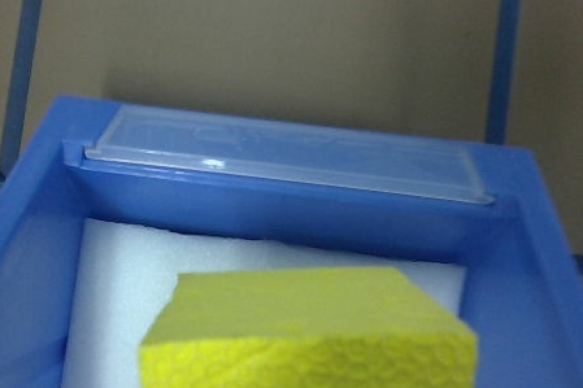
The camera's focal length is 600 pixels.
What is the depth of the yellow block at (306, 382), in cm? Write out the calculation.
True size ≈ 6.3 cm
Endpoints: (142, 382), (473, 382)
Apparent size = 473 - 142 = 331 px
Depth = focal length × true size / apparent size = 600 × 6.3 / 331 = 11.4 cm
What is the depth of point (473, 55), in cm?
31.5
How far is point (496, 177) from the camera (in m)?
0.249
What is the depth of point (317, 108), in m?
0.314
